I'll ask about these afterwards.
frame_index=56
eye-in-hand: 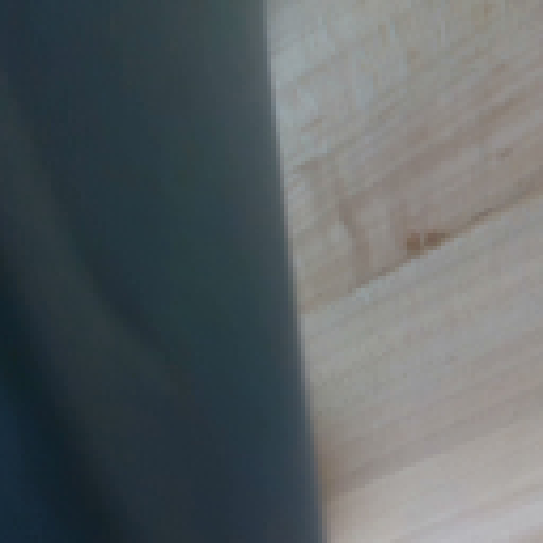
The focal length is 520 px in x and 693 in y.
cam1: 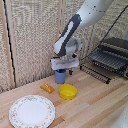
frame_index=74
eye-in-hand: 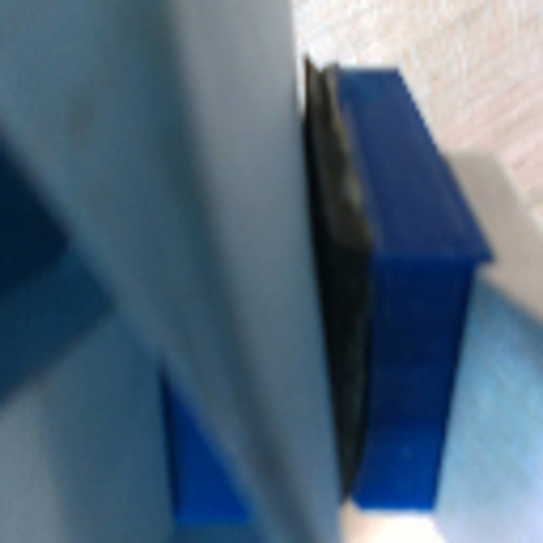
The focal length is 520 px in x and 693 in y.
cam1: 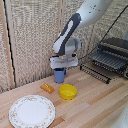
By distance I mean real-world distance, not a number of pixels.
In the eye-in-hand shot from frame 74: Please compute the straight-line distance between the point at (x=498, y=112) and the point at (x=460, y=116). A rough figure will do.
roughly 1 centimetre

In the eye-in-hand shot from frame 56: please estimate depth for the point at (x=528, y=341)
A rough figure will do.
roughly 16 centimetres

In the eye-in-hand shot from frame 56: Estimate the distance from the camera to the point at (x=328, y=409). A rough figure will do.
roughly 17 centimetres

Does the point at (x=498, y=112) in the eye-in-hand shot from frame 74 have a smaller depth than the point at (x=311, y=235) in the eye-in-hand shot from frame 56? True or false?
false

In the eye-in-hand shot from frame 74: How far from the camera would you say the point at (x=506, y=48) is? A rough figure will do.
roughly 16 centimetres

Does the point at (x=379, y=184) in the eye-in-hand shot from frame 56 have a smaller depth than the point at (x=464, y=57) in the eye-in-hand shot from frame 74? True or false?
true

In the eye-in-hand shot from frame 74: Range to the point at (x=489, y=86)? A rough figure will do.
roughly 17 centimetres

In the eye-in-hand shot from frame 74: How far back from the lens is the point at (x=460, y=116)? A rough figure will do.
roughly 17 centimetres

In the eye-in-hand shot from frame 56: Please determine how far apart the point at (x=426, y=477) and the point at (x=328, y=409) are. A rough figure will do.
roughly 5 centimetres

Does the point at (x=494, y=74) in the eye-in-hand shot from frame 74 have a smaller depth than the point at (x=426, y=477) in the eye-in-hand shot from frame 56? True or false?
true

